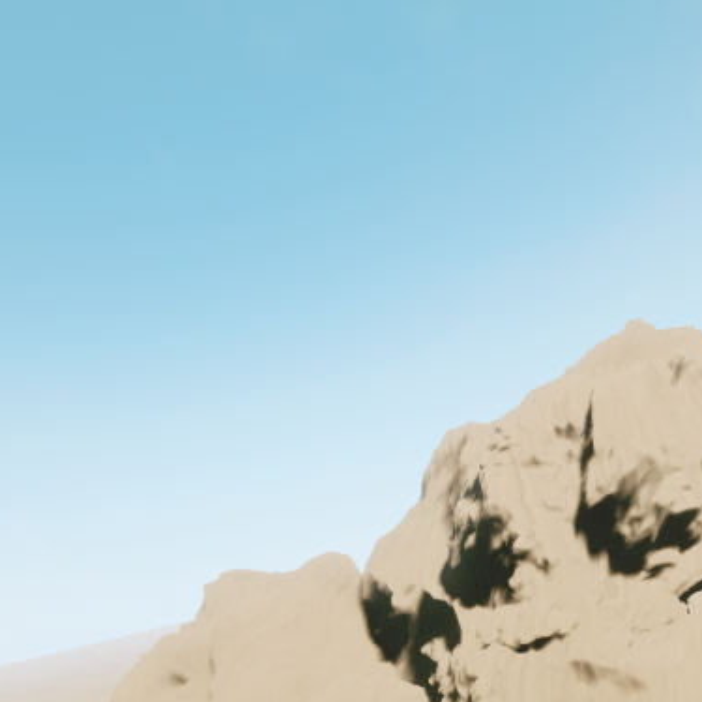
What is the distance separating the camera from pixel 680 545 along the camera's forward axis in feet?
186

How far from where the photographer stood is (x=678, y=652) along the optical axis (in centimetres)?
4513

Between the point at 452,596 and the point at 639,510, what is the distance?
19258 millimetres

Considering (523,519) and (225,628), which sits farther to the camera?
(225,628)

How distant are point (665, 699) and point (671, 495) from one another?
17.9 metres

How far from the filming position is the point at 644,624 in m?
53.0

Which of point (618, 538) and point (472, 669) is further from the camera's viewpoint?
point (618, 538)

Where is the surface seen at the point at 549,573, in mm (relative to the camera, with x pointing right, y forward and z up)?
(17219, 52371, -19964)

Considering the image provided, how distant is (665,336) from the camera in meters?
72.1

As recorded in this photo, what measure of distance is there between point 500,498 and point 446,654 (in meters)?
18.4

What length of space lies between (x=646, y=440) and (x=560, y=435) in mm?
6702

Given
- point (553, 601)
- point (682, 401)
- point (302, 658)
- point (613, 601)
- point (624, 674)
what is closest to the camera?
point (624, 674)

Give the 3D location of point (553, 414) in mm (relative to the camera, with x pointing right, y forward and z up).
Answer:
(17568, 54422, -6152)

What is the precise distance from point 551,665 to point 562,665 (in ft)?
2.84

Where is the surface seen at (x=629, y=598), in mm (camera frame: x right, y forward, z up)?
(25383, 55233, -23150)

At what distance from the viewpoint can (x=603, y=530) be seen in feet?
179

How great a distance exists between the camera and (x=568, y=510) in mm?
53523

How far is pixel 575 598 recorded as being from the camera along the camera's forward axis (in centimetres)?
5149

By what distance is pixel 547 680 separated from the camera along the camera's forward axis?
4634 cm

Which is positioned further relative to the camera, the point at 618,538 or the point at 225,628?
the point at 225,628

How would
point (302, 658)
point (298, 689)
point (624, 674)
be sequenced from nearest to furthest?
point (624, 674), point (298, 689), point (302, 658)

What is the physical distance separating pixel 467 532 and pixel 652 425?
18.6 m

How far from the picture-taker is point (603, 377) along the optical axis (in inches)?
2660
